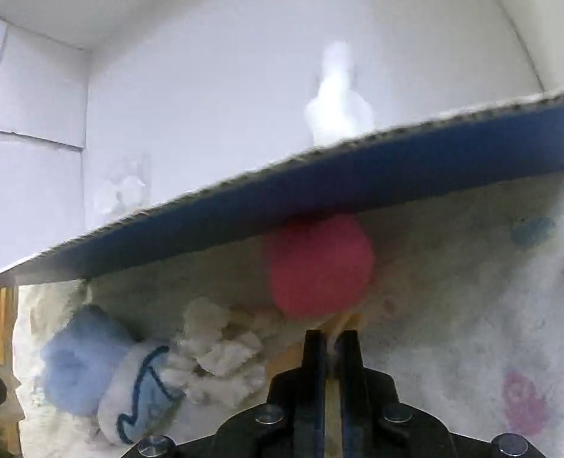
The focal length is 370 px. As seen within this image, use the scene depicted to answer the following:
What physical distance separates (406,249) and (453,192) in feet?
0.106

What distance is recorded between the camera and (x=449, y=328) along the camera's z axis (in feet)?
0.433

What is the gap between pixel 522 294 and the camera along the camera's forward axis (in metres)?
0.120

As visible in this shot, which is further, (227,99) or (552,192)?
(227,99)

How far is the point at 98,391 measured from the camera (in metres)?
0.161

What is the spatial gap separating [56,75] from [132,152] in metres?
0.126

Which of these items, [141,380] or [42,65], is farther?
[42,65]

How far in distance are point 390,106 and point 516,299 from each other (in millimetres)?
104

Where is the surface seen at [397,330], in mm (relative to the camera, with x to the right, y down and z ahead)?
(47, 42, 142)

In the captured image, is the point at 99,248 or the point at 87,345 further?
the point at 87,345

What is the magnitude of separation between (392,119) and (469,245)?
6.8cm

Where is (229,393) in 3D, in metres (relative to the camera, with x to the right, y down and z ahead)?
(-0.026, 0.074, 0.156)

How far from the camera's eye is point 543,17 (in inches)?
3.95

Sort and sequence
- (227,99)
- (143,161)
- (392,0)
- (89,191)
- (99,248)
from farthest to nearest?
1. (89,191)
2. (143,161)
3. (227,99)
4. (392,0)
5. (99,248)

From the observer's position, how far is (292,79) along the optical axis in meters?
0.188

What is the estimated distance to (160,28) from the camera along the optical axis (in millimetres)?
246

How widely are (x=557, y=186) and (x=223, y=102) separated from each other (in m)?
0.181

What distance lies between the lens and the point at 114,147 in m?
0.260

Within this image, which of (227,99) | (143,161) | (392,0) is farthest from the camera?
(143,161)

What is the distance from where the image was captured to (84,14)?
0.806 feet

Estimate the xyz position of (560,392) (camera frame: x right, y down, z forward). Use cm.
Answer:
(10.2, 6.1, 9.8)

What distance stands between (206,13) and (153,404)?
244mm

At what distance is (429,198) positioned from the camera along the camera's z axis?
0.148 metres
